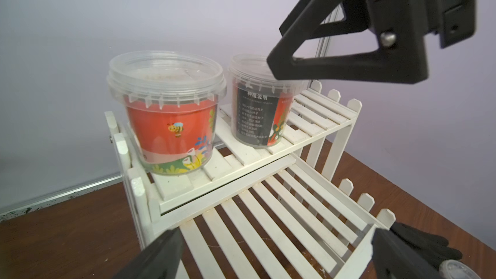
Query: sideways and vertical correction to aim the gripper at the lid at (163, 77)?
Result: 6.2 cm to the left, 5.9 cm up
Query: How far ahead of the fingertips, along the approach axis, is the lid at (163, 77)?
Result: approximately 5.0 cm
